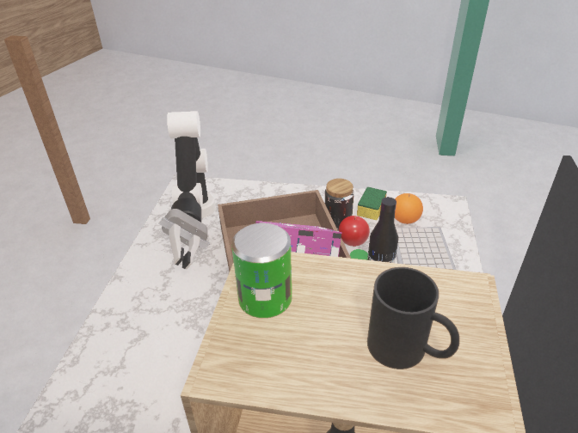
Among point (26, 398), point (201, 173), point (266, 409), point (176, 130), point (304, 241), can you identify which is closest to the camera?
point (266, 409)

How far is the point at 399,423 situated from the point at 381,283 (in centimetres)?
15.6

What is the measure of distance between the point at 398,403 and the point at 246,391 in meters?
0.175

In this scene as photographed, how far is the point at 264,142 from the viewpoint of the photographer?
114.20 inches

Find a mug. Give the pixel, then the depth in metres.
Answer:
[402, 329], 0.541 metres

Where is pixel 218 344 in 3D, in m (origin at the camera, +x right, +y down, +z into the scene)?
(-0.088, 0.162, 0.622)

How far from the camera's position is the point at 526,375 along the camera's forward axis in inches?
54.43

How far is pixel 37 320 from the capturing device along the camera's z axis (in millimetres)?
1871

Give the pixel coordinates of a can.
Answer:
(262, 270)

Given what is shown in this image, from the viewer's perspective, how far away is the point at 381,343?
0.572m

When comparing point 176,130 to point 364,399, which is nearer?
point 364,399

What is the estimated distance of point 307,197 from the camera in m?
1.266

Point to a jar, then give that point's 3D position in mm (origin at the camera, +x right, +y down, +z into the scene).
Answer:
[339,199], at (123, -41, 1188)

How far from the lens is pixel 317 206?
1.264 metres

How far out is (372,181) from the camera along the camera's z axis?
2.556 m

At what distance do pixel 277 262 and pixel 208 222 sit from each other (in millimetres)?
727

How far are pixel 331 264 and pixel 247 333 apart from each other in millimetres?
173

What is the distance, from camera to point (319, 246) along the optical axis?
1013mm

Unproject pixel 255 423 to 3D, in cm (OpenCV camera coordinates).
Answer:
(-5.7, 35.4, 84.1)

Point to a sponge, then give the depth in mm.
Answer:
(371, 203), 1277 mm

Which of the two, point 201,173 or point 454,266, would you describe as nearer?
point 454,266
